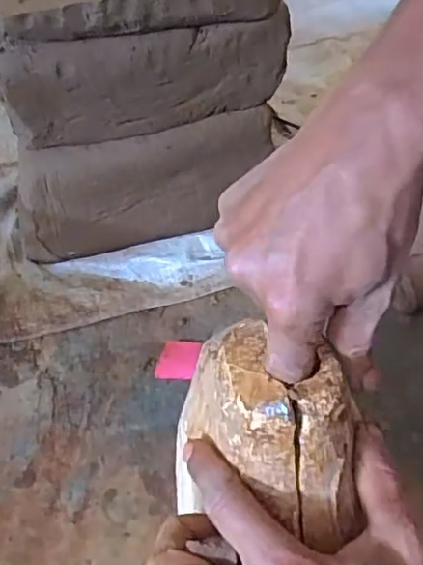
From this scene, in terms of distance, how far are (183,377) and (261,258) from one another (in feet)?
1.22

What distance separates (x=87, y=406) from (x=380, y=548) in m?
0.38

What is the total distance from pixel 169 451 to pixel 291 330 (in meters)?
0.33

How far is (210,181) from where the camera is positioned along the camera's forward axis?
0.71 metres

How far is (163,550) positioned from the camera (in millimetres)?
271

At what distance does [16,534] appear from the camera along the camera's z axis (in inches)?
19.66

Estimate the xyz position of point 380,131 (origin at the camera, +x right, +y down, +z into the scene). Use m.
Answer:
(0.074, -0.066, 0.249)

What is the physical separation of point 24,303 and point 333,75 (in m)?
0.77

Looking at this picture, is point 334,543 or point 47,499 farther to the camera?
point 47,499

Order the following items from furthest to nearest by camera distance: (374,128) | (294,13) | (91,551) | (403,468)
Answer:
(294,13) > (403,468) > (91,551) > (374,128)

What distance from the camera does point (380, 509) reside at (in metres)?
0.28

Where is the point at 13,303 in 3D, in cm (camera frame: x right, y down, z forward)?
(-23.6, 2.4, 67.0)

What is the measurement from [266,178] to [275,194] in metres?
0.01

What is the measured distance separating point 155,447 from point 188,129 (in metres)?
0.35

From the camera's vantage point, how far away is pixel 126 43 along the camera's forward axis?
21.56 inches

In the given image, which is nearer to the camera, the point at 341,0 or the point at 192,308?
the point at 192,308

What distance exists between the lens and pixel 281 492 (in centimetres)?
28.4

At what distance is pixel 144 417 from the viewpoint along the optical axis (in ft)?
1.90

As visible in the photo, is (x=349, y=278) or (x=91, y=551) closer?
(x=349, y=278)

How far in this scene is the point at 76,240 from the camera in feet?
2.34

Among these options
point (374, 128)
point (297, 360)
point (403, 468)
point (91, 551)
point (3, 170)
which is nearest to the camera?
point (374, 128)

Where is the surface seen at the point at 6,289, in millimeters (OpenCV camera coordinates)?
(-251, 9, 689)

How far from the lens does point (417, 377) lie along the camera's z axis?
599 mm
